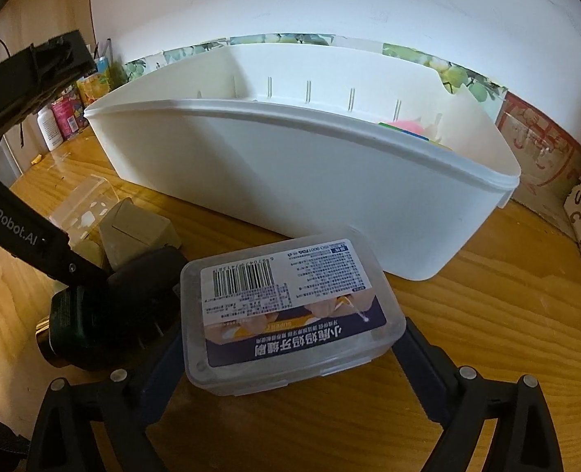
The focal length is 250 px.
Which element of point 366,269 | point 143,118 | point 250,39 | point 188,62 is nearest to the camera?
point 366,269

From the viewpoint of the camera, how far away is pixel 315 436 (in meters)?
0.083

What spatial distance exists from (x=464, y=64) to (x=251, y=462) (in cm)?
36.9

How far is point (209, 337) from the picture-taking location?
0.269 feet

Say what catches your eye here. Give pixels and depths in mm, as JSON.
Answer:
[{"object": "large white bin", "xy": [311, 173], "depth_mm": 106}, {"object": "barcode label", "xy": [281, 286], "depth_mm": 95}]

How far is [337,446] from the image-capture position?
0.079 m

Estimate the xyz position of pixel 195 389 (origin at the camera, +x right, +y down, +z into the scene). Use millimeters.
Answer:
(-45, 71, 96)

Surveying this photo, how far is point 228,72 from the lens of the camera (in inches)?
11.63

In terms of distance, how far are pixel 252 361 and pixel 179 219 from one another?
0.409 feet

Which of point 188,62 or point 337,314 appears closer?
point 337,314

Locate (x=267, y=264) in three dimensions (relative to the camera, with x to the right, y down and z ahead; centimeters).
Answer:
(-0.9, 1.1, 10.2)

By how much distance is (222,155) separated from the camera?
0.121 metres

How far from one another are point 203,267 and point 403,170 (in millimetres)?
87

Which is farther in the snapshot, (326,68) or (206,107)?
(326,68)

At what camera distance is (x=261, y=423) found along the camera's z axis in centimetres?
8.7

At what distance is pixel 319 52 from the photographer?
0.246m

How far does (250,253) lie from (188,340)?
0.044 m

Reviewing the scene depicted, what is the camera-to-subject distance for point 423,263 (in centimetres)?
11.5
